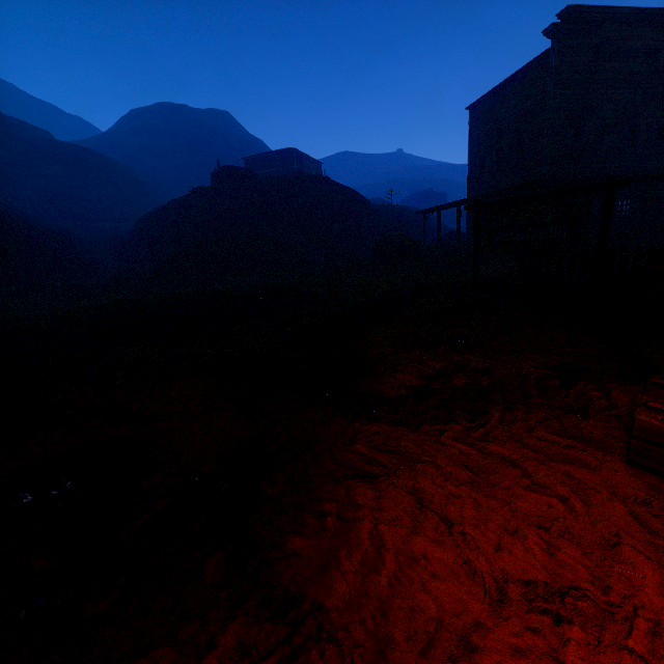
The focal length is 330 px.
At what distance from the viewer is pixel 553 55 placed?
18406 mm

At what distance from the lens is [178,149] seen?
71.5 m

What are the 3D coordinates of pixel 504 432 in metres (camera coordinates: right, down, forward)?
(1.36, 0.79, 2.61)

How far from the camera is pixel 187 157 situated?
71.1m

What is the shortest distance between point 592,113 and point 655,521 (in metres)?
26.5

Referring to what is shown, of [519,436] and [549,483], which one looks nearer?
[549,483]

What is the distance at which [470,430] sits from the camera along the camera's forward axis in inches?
106

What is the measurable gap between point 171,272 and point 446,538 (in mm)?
21832

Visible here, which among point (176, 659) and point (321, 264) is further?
point (321, 264)

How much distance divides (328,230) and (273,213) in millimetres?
4790

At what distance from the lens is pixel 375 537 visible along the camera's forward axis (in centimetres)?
179

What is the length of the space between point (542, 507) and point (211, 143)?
3465 inches

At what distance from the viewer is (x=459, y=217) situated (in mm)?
22625

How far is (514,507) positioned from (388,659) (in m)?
1.08

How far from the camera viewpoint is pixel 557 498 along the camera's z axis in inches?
76.8

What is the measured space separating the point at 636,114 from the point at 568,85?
17.0 feet

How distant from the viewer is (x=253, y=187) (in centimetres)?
3006

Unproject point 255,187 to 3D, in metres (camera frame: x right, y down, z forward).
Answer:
(-6.89, -13.08, 30.02)

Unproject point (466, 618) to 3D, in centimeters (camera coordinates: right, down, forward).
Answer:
(55, 118, 137)

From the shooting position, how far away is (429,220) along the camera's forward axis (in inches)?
1762

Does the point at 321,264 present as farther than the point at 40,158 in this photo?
No

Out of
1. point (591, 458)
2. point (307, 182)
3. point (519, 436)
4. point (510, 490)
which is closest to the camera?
point (510, 490)

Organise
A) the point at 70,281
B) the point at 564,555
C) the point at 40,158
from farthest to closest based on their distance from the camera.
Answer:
the point at 40,158 → the point at 70,281 → the point at 564,555
